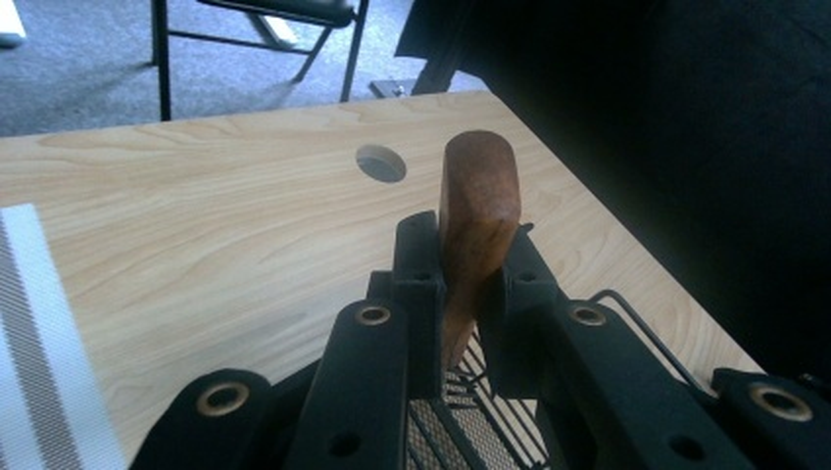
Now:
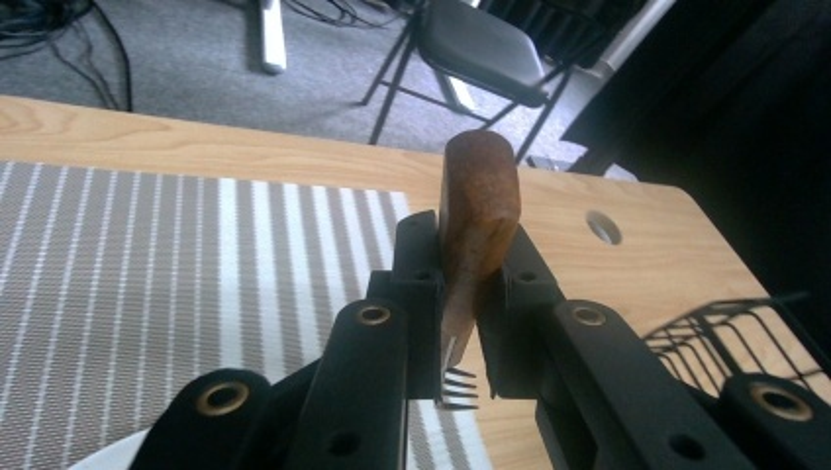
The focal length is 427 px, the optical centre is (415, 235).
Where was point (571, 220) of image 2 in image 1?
[335, 166]
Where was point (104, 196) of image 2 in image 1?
out of view
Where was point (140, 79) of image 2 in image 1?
out of view
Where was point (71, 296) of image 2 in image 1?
out of view
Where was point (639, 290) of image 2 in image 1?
hidden
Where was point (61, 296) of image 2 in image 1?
out of view
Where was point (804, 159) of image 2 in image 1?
[618, 28]
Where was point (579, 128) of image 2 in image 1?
[411, 39]
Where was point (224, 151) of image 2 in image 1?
out of view
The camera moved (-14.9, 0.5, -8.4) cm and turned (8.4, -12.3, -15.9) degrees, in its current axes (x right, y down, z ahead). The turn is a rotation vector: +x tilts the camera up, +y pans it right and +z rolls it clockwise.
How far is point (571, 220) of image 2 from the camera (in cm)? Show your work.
Same point in image 1: (335, 166)
Lens distortion: small
Corrected for the turn = (335, 166) rotated by (-8.4, 12.3, 15.9) degrees = (440, 223)
Parallax in x = 440 − 571 = -131 px
Pixels from centre = 440 − 415 = 25 px
Depth = (focal length × move right − pixels from centre × move ahead) ÷ parallax = (427 × (-14.9) − 25 × (-8.4)) ÷ (-131) = (-6362.3 − (-210)) ÷ (-131) = -6152.3 ÷ (-131) = 47.0 cm
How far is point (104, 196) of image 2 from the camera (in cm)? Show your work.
Same point in image 1: out of view, so can't triangulate
Depth by eye ≈ 26.6 cm
